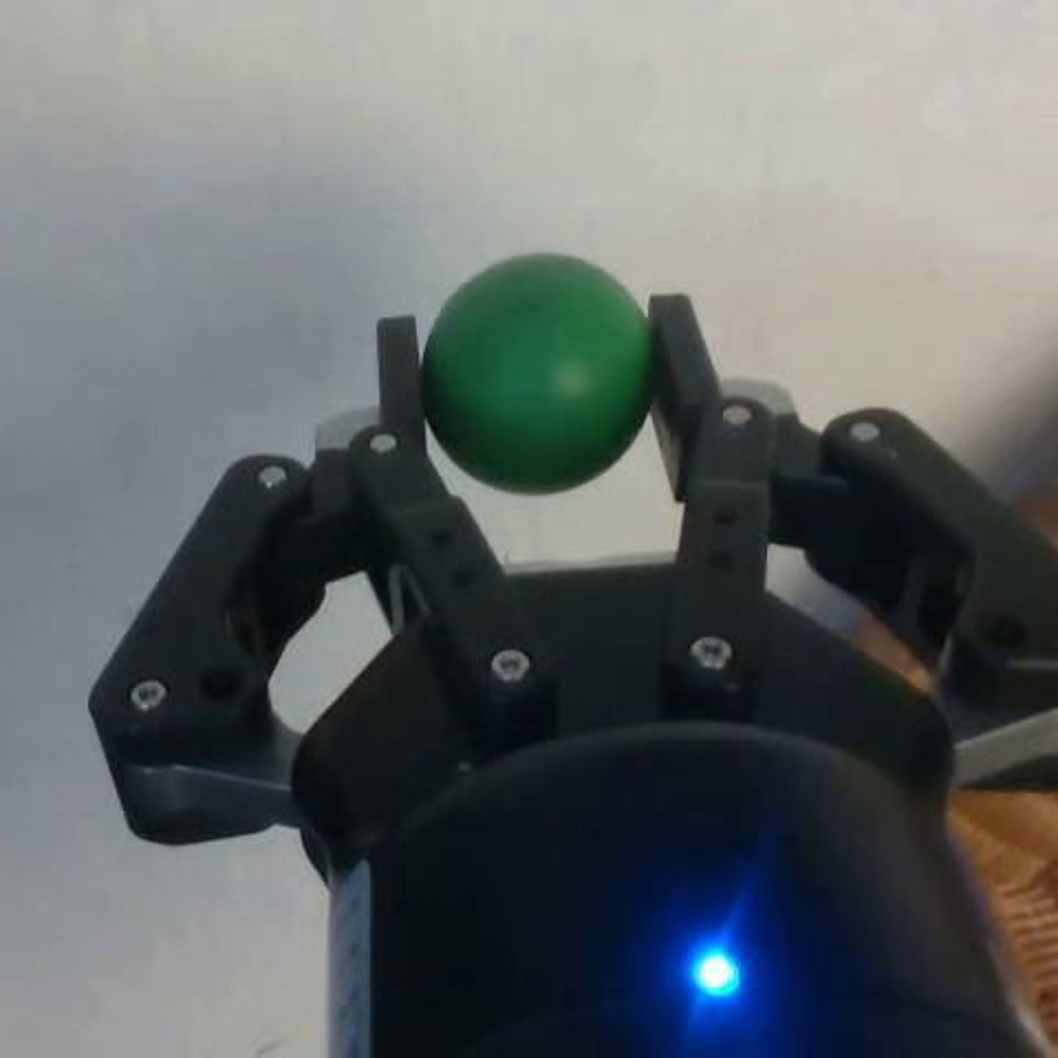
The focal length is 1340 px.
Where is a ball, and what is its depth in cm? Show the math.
Position in the image: (538, 371)
Edge pixels: (536, 254), (536, 492)
Size in pixels = 492 - 254 = 238 px
True size: about 3.6 cm
Depth = focal length * true size / size in pixels = 1340 * 3.6 / 238 = 20.3 cm
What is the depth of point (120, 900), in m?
0.479
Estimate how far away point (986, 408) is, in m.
0.380
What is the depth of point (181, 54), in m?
0.312
